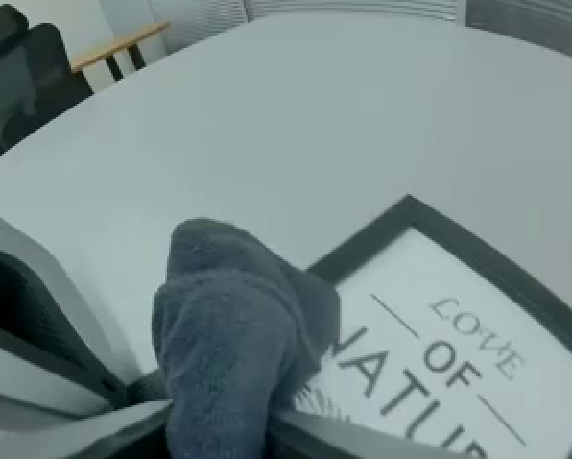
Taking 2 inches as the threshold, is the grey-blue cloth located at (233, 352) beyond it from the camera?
Yes
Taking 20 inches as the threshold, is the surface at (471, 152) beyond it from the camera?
No
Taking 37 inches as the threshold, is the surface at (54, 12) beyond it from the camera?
Yes
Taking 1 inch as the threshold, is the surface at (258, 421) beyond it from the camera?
Yes
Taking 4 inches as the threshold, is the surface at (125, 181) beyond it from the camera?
Yes
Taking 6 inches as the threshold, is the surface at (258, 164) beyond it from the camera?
Yes
